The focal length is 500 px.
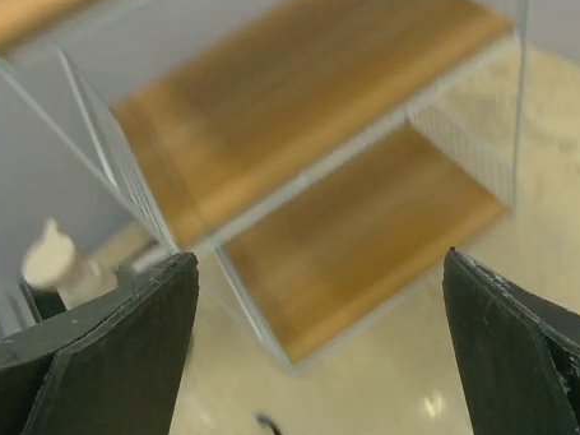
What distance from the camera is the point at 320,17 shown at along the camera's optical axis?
430 mm

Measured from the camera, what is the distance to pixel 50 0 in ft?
0.691

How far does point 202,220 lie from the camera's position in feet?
1.129

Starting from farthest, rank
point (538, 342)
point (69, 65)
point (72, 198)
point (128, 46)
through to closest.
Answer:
point (72, 198) → point (128, 46) → point (69, 65) → point (538, 342)

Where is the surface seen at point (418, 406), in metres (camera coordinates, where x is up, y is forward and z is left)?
(-0.178, 0.471, -0.122)

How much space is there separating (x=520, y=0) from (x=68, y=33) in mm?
292

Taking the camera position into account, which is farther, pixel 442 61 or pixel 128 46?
pixel 128 46

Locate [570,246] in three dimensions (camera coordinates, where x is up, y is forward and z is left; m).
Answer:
(-0.031, 0.505, -0.293)

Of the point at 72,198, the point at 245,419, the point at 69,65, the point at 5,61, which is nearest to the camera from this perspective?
the point at 5,61

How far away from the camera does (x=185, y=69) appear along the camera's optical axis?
1.477 ft

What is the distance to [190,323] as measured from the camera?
144 millimetres

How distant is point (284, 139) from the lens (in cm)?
36.1

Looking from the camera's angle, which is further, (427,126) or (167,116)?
(427,126)

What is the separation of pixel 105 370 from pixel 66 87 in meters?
0.583

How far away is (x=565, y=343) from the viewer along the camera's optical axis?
0.077 metres

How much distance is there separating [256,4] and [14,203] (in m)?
0.404

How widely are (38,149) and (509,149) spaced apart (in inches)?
22.42

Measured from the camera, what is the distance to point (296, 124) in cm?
36.6

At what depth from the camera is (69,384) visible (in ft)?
0.254

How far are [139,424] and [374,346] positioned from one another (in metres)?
0.437

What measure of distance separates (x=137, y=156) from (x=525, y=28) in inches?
12.24

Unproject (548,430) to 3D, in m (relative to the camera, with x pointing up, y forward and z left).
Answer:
(-0.034, 0.078, -0.041)

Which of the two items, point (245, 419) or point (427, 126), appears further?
point (427, 126)
